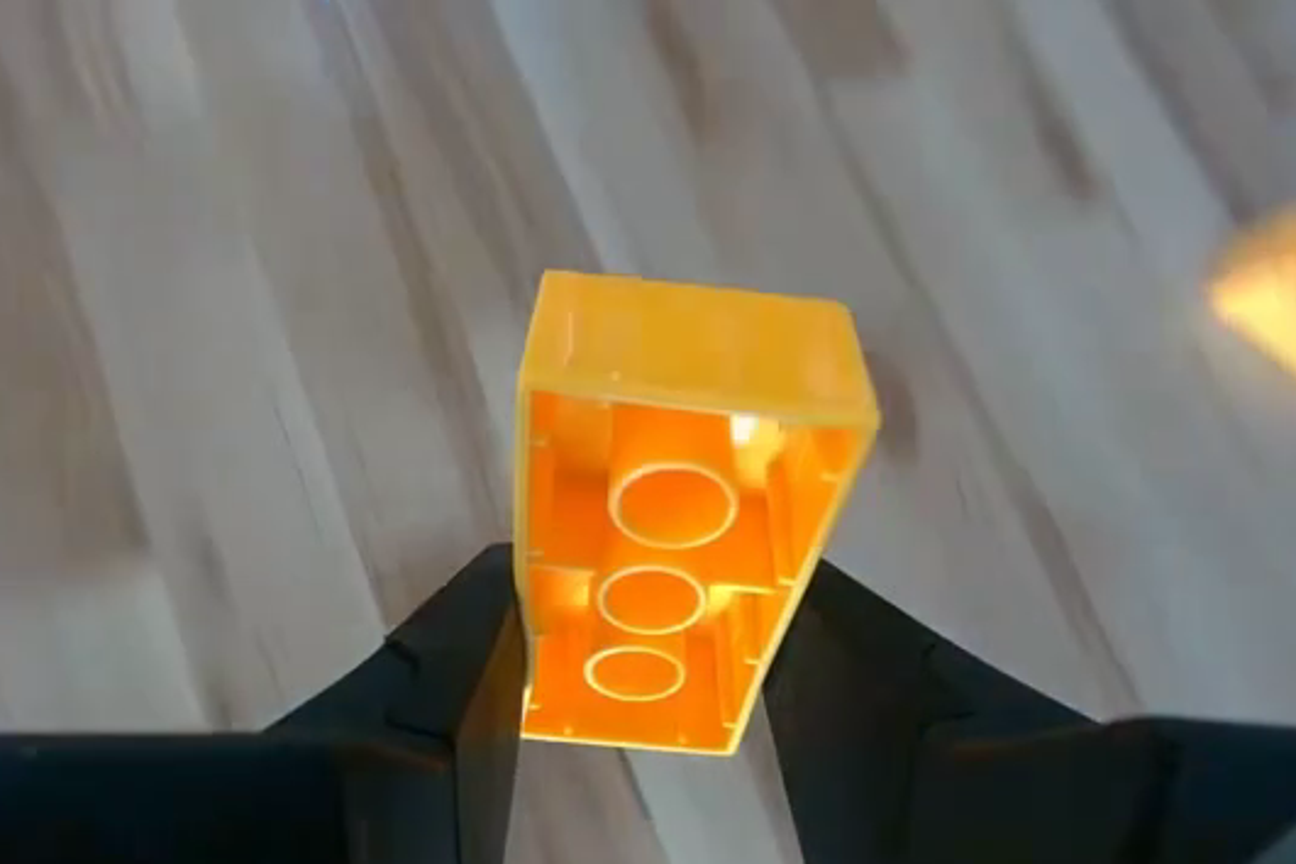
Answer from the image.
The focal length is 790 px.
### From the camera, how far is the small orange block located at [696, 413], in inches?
about 3.0 inches

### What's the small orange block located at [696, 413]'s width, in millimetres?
about 30 millimetres

